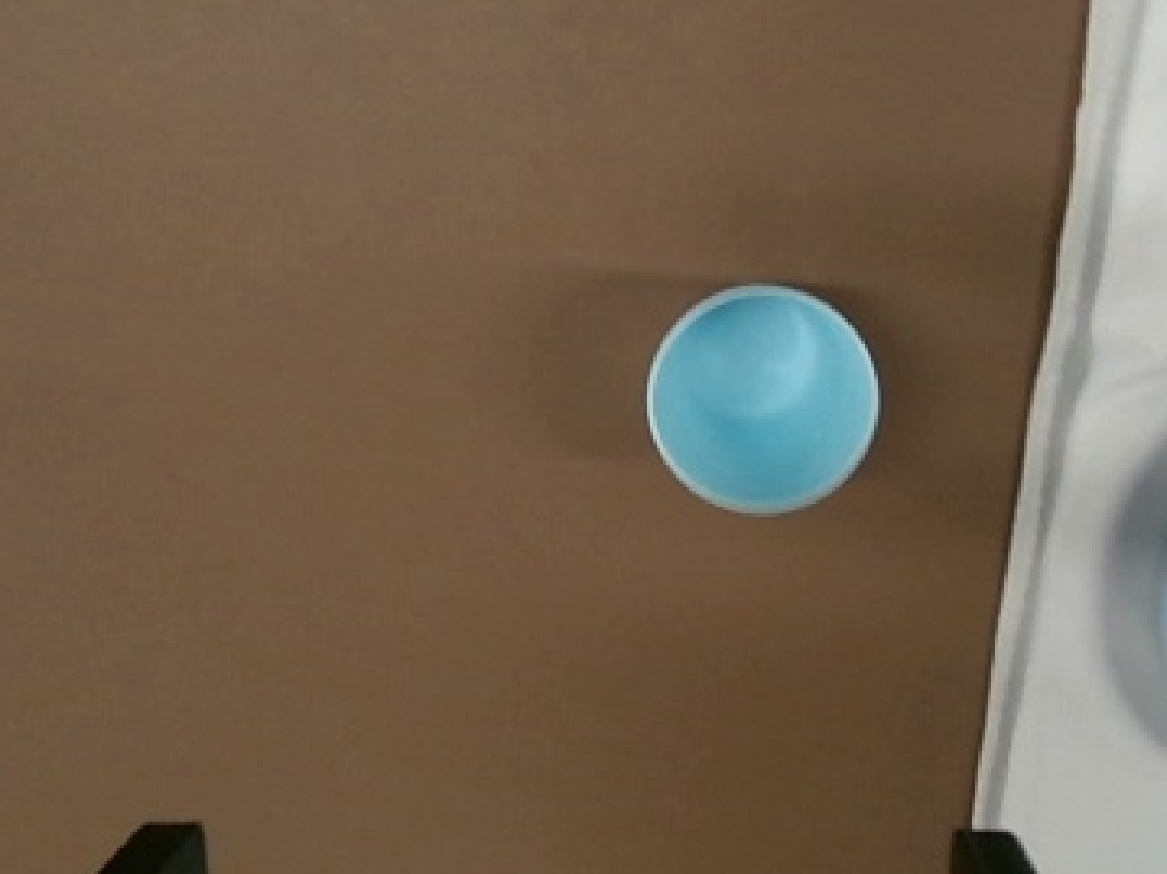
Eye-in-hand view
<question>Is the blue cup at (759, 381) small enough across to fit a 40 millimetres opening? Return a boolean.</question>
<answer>False</answer>
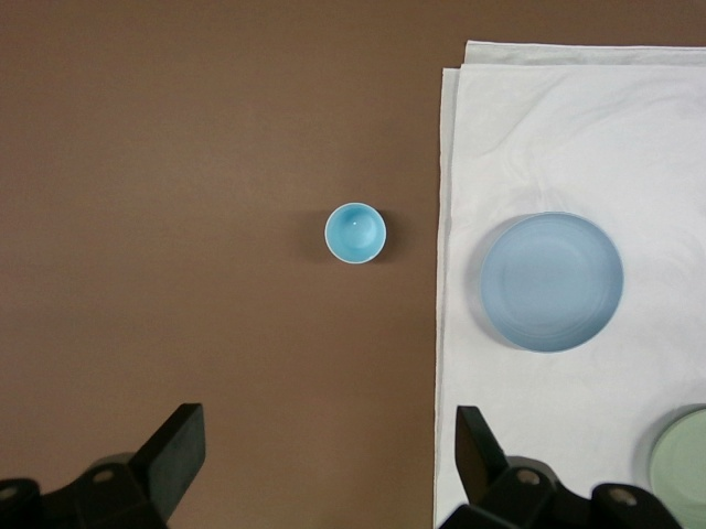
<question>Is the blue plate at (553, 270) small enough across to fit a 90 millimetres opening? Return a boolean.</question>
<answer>False</answer>
